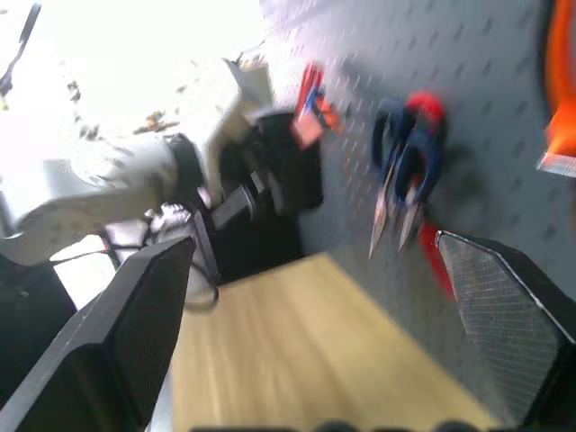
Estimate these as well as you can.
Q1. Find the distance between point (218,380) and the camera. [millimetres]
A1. Approx. 426mm.

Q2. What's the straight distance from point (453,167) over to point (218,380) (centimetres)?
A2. Approx. 35.2cm.

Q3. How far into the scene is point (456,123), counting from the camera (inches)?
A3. Approx. 10.0in.

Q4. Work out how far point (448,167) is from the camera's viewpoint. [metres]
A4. Approx. 0.275m.

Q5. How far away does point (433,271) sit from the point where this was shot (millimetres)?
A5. Approx. 349mm.

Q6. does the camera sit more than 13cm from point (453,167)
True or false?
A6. True.

